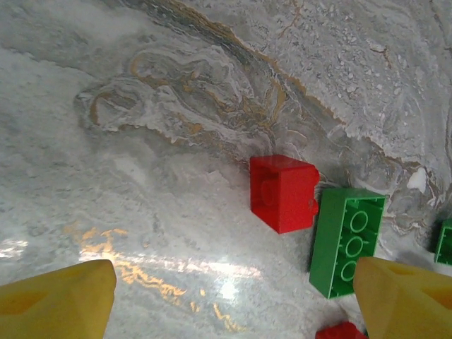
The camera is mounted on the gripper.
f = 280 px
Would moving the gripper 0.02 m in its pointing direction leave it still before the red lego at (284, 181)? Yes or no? Yes.
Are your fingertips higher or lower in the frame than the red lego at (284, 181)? Lower.
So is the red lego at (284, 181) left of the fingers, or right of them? Right.
